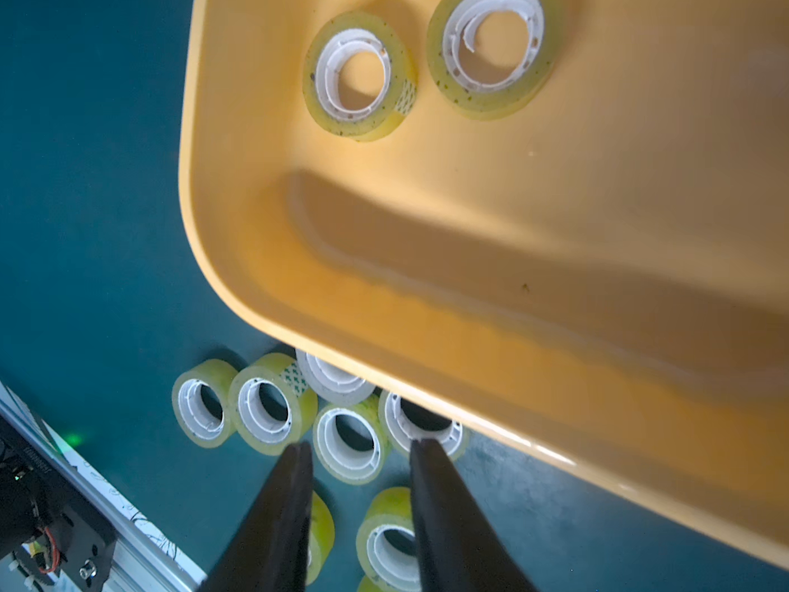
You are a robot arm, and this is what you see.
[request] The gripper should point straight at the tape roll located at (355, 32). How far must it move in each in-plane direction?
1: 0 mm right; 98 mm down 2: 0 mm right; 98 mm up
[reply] 2
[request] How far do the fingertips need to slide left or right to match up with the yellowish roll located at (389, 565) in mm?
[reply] 19 mm right
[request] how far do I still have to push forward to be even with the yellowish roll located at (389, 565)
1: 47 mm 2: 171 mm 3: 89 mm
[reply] 1
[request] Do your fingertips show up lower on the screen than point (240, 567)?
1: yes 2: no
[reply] 2
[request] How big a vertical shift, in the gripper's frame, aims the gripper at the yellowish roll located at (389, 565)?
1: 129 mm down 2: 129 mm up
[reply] 1
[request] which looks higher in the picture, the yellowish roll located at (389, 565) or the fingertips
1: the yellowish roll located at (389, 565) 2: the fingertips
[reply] 2
